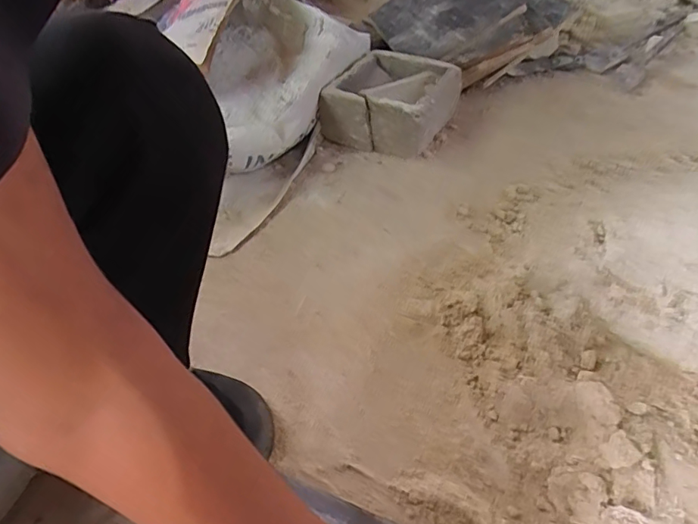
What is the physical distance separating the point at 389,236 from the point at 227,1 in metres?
0.507

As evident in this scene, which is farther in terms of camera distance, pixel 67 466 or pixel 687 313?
pixel 687 313

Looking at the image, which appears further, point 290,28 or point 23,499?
point 290,28

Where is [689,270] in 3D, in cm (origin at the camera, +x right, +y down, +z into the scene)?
(39.6, 1.0, 59.0)

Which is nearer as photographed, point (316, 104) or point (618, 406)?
point (618, 406)

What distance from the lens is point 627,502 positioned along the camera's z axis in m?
0.497

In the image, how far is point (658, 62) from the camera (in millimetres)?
1124

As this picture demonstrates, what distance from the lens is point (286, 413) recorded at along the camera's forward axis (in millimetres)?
622

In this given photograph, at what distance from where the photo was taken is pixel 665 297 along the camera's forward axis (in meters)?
0.590

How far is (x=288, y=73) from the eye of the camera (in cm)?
92.9

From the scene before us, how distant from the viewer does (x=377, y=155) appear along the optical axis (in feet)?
2.924

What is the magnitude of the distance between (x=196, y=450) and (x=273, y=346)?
428mm

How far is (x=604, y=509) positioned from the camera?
49.9cm

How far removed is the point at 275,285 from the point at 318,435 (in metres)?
0.228

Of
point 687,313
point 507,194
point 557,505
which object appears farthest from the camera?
point 507,194

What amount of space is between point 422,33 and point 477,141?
0.803 feet

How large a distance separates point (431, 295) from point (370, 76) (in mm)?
466

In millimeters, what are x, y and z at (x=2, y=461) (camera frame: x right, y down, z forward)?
(-360, 208, 528)

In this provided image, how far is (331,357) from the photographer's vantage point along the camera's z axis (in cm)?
65.4

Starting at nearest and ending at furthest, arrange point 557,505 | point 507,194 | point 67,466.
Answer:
point 67,466
point 557,505
point 507,194

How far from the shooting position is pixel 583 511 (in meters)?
0.507

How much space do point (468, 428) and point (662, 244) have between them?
1.063ft

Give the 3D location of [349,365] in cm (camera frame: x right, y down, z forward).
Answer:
(0.0, 13.2, 64.8)
